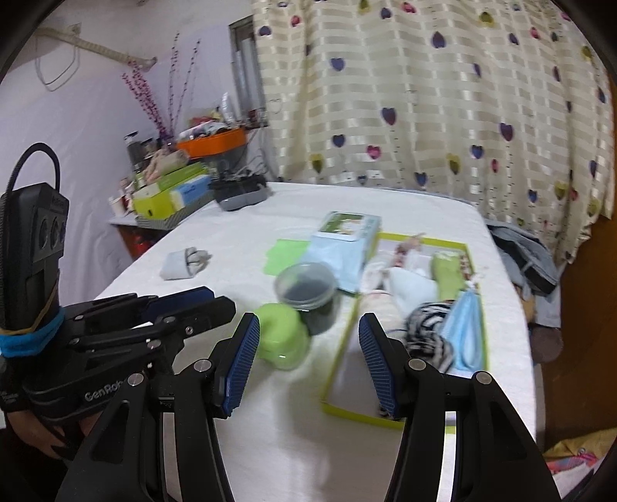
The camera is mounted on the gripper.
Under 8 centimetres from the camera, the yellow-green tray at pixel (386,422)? No.
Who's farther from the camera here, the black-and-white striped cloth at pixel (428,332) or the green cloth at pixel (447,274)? The green cloth.
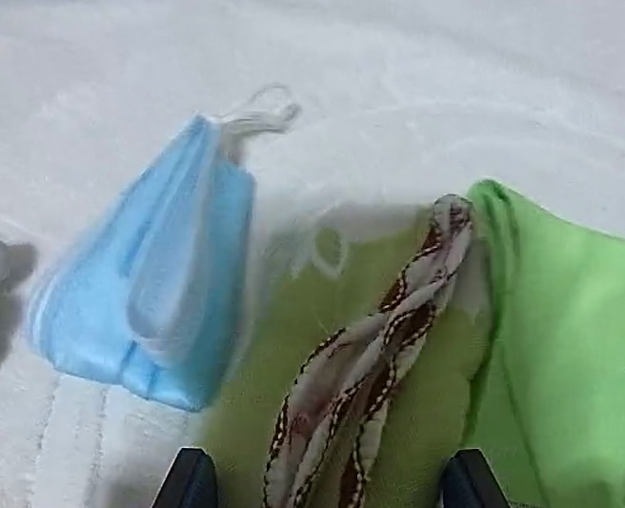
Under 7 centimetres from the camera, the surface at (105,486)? No.
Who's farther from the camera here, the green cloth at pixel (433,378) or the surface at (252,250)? The surface at (252,250).
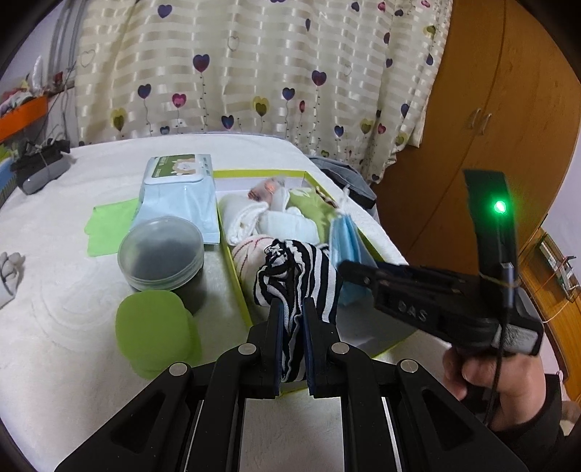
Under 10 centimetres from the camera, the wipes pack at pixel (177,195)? No.
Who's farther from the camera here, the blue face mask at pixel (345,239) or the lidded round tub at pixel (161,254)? The blue face mask.
